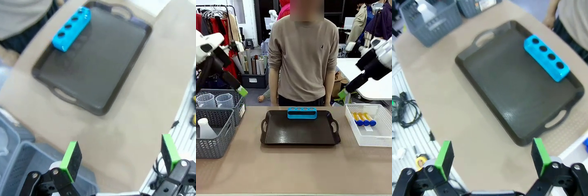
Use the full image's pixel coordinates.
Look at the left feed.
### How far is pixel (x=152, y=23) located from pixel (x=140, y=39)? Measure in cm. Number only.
11

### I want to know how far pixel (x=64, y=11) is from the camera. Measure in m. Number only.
0.53

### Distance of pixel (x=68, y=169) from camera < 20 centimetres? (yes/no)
yes

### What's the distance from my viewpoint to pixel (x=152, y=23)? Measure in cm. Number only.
53

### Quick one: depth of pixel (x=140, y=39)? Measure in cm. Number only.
51

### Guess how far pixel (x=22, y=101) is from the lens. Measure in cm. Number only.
47

